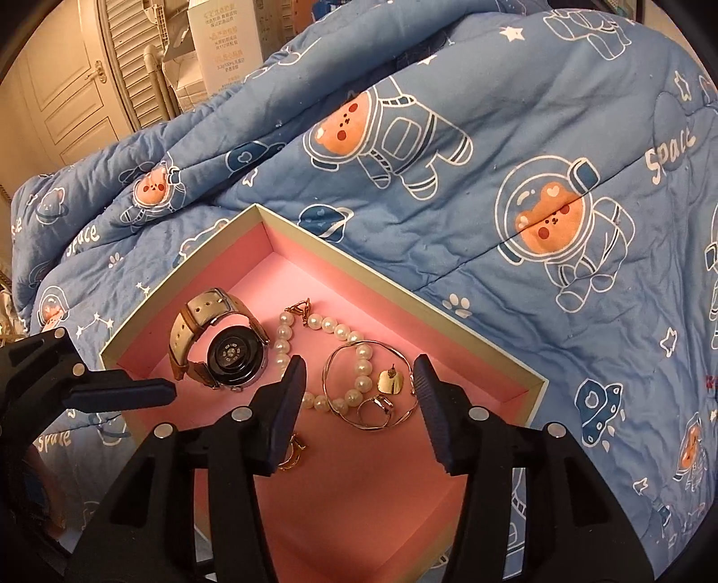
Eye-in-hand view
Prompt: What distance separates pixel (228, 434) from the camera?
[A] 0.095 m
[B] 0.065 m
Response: B

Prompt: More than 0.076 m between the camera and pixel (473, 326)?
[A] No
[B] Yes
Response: B

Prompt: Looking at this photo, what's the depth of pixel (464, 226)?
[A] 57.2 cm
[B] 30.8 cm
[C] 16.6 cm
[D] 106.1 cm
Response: C

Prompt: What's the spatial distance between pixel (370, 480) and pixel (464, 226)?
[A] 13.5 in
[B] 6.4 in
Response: B

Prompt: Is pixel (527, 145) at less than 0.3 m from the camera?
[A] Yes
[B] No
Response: A

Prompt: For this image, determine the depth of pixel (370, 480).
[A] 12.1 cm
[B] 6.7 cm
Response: A

